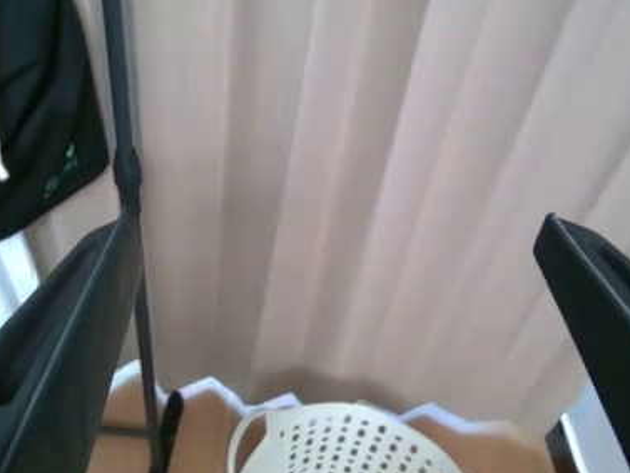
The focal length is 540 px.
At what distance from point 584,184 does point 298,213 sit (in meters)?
0.47

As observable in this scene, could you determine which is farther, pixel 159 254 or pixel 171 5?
pixel 159 254

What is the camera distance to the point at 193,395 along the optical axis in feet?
4.33

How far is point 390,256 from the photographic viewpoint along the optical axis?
98.2 centimetres

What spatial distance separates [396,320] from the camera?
43.33 inches

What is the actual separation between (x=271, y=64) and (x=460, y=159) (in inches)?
12.61

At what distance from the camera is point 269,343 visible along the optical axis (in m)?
1.17

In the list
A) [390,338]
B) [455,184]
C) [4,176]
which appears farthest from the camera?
[390,338]

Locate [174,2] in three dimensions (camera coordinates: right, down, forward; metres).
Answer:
(-0.176, -0.294, 0.681)

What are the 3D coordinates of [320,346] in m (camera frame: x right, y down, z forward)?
(0.011, 0.240, 1.167)

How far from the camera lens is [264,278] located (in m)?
1.04

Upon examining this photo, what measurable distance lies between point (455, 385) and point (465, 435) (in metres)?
0.17

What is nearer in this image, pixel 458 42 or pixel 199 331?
pixel 458 42

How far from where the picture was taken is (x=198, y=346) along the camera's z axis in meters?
1.23

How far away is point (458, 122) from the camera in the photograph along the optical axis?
79.9 centimetres

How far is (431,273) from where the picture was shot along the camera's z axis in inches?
39.76

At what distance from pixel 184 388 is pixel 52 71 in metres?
0.85

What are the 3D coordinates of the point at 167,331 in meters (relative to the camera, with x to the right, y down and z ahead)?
(-0.317, 0.206, 1.147)

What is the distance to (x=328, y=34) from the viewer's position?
2.368ft

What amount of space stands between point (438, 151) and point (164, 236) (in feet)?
1.61

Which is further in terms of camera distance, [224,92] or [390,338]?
[390,338]

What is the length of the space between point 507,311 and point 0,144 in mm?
931

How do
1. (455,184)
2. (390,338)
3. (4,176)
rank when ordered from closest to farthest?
(4,176) → (455,184) → (390,338)
